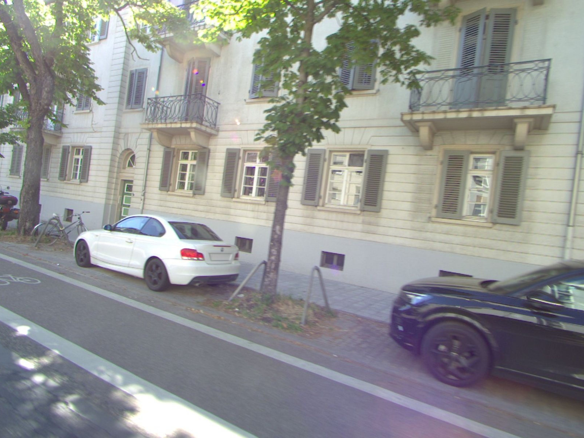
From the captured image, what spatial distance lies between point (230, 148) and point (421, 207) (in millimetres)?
6810

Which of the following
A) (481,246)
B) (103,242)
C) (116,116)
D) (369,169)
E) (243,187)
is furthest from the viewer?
(116,116)

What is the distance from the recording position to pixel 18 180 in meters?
20.2

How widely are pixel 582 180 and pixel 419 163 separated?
3.43 metres

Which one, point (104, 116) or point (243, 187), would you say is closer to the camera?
point (243, 187)

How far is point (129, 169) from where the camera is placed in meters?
16.1

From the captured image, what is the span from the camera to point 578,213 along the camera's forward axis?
25.7ft

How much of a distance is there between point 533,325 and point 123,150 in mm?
16368

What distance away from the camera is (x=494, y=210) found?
28.0 feet

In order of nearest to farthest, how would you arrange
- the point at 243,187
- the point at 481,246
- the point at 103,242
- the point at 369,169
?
1. the point at 103,242
2. the point at 481,246
3. the point at 369,169
4. the point at 243,187

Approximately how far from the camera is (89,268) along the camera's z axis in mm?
8101

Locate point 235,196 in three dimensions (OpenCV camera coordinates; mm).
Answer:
(-1964, -743, 12560)

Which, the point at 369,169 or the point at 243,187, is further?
the point at 243,187

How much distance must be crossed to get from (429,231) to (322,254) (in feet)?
10.2

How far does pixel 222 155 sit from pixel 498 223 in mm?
9001

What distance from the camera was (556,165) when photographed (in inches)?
318

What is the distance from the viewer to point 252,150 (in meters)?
12.5

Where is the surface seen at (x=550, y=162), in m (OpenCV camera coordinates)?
(5.80, -1.20, 8.15)

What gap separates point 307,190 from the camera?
11.1 meters

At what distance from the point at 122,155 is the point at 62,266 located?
9319 millimetres

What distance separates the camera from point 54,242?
1083 centimetres

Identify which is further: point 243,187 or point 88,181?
point 88,181

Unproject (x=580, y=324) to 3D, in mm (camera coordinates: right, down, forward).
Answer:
(2858, 1008, 3566)
